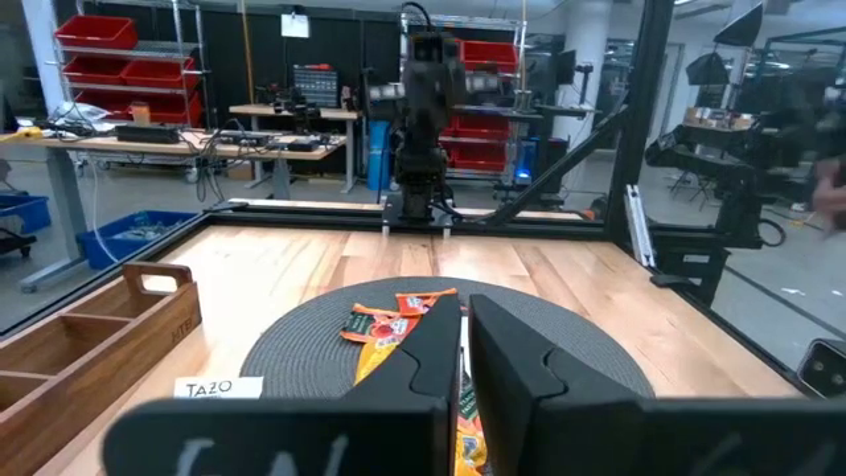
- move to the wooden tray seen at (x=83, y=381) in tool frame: left 10 in, then down 6 in, then forward 6 in
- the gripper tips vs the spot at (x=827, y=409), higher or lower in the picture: higher
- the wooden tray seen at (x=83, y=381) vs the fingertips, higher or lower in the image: lower
